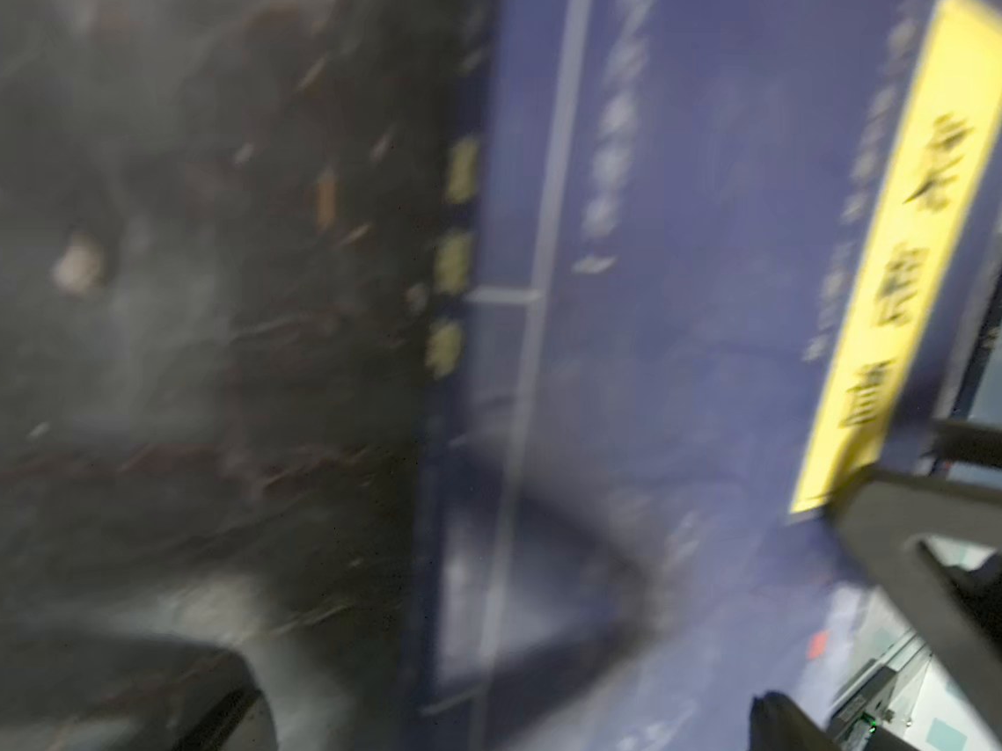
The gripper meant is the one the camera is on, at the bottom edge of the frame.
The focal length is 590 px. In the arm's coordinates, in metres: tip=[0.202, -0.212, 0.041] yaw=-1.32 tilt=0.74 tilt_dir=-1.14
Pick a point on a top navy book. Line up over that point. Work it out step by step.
Top navy book: at (701, 245)
Spot straight below the gripper: (401, 624)
Error right in the picture: about 0.027 m
Error up in the picture: about 0.070 m
Picture right, in the arm's axes = (cos(yaw), sin(yaw)) = (cos(-1.32), sin(-1.32)) = (0.248, -0.969)
Picture up, in the arm's axes = (-sin(yaw), cos(yaw)) = (0.969, 0.248)
Move = error right * picture right + error up * picture up = 0.027 * (0.248, -0.969) + 0.070 * (0.969, 0.248) = (0.075, -0.009) m
New position = tip + move = (0.202, -0.212) + (0.075, -0.009) = (0.277, -0.221) m
Length of the move = sqrt(0.075^2 + (-0.009)^2) = 0.076 m
Lined up before moving (within 0.02 m)? 0.076 >= 0.02, so no
